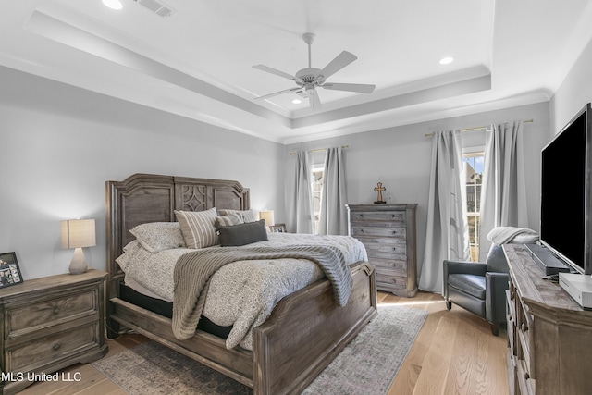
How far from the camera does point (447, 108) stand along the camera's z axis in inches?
159

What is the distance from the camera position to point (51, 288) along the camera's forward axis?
2.35 m

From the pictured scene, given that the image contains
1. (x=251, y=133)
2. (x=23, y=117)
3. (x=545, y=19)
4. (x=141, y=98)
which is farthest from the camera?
(x=251, y=133)

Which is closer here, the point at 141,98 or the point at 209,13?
the point at 209,13

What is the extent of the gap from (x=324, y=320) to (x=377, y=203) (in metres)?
2.63

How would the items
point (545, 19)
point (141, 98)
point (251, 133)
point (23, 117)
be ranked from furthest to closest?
point (251, 133), point (141, 98), point (23, 117), point (545, 19)

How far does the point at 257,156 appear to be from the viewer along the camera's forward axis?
17.1 feet

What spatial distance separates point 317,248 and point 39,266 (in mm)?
2556

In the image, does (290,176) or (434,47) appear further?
(290,176)

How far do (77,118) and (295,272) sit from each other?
2.74m

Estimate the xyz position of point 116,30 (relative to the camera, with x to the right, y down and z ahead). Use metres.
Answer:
(-1.60, -1.49, 2.58)

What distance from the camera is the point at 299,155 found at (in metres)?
5.61

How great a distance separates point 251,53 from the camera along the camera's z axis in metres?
3.05

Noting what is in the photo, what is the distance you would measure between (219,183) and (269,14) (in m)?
2.49

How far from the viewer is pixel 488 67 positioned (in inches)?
131

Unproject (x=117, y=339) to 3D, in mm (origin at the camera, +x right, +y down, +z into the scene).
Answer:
(-1823, 1458, 2959)

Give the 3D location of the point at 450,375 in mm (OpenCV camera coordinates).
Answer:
(1204, 1388, 2260)

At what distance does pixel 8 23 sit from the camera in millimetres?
2084

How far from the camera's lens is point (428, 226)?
423cm

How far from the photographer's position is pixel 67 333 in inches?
96.7

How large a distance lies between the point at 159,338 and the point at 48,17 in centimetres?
274

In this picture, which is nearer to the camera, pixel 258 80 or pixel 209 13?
pixel 209 13

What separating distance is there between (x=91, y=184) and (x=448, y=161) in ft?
14.7
